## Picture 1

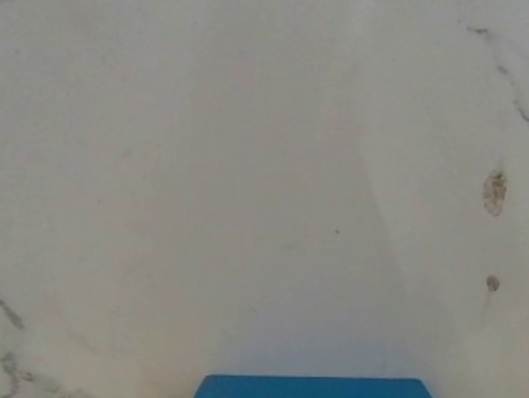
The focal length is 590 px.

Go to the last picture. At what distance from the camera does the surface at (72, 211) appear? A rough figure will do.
~105 mm
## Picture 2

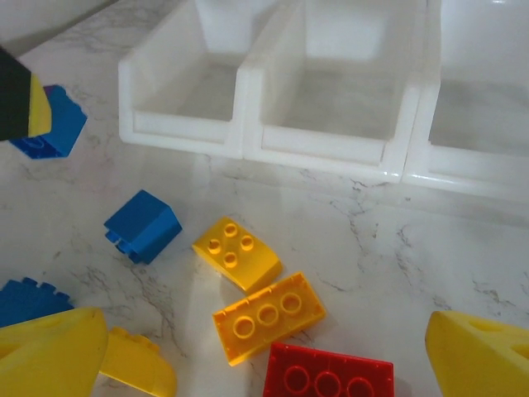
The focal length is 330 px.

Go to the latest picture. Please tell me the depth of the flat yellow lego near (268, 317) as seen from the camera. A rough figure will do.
~200 mm
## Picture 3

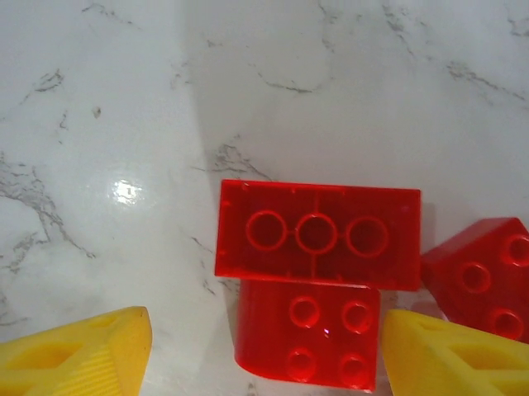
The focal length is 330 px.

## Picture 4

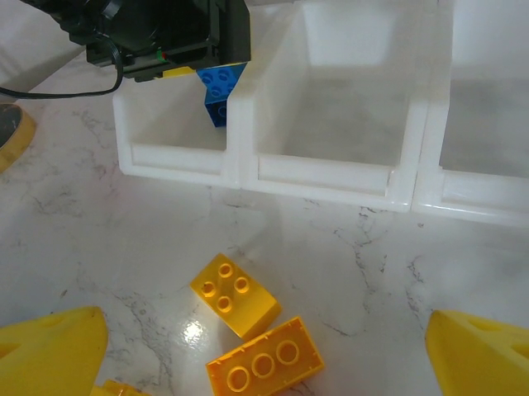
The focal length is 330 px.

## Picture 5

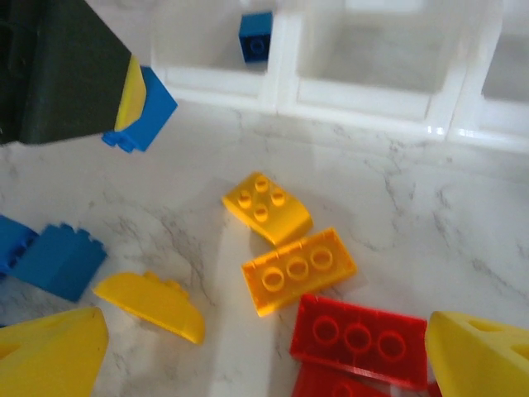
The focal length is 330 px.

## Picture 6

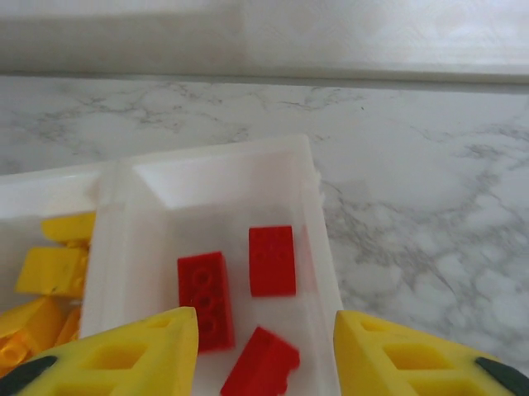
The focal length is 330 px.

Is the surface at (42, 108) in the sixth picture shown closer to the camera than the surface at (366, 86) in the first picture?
no
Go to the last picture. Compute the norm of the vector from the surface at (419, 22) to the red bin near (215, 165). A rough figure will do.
~223 mm
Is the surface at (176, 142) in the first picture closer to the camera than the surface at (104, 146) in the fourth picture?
yes
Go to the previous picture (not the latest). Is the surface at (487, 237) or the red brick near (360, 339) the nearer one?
the red brick near (360, 339)
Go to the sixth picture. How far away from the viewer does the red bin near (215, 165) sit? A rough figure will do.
~210 mm
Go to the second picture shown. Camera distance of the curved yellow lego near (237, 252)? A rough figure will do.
~220 mm
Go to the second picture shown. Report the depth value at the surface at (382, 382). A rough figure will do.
~163 mm
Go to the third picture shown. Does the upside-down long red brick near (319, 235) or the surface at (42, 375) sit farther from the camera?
the upside-down long red brick near (319, 235)
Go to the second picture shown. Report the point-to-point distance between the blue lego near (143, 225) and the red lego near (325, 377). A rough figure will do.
~151 mm
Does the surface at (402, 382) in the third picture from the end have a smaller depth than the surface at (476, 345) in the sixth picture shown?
yes
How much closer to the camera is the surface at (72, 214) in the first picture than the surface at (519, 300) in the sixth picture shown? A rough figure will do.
117 mm
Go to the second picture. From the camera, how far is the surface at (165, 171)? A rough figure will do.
~304 mm
